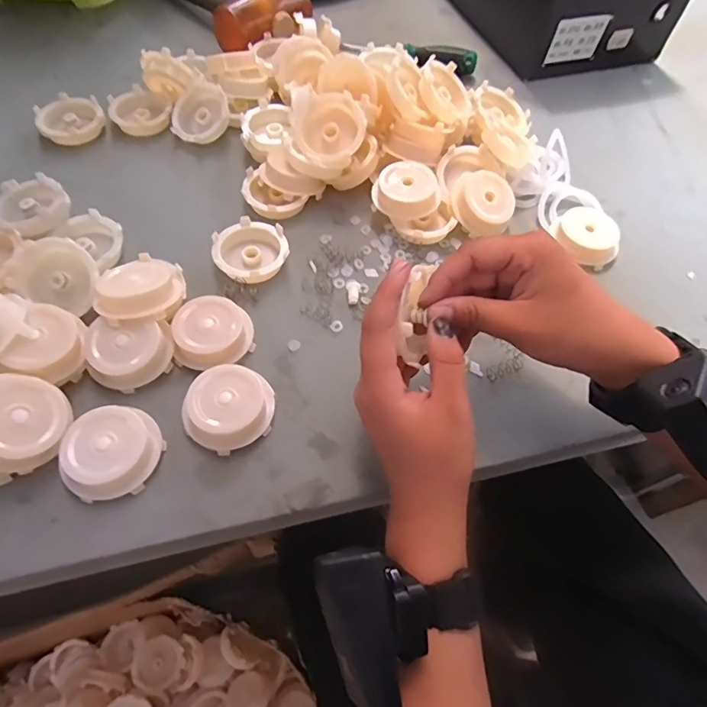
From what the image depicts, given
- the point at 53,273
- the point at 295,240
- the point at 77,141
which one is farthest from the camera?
the point at 77,141

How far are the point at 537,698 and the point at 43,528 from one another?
34.9 cm

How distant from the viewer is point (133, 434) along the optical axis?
11.44 inches

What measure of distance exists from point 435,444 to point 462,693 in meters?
0.126

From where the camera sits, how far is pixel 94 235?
0.378m

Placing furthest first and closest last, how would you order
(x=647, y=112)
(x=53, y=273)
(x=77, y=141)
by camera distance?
1. (x=647, y=112)
2. (x=77, y=141)
3. (x=53, y=273)

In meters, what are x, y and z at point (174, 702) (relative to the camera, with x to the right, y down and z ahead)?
(-0.224, 0.436, 0.596)

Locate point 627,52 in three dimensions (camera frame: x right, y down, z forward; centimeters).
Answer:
(32.7, -35.9, 56.7)

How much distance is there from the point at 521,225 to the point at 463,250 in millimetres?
205

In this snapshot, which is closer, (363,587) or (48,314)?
(363,587)

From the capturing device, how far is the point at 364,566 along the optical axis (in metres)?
0.232

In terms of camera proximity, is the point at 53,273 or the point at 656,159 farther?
the point at 656,159

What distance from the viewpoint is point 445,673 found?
24.2cm

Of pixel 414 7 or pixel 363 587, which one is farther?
pixel 414 7

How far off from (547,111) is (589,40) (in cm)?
9.1

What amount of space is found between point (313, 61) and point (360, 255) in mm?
201

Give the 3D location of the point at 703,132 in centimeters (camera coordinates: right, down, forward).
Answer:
(37.4, -23.6, 50.9)

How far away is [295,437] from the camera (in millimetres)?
313

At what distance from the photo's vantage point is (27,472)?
283 millimetres

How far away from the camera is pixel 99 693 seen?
0.569 metres

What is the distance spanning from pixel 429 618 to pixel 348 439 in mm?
115

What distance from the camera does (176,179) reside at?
1.459 feet

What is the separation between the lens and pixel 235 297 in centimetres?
35.9
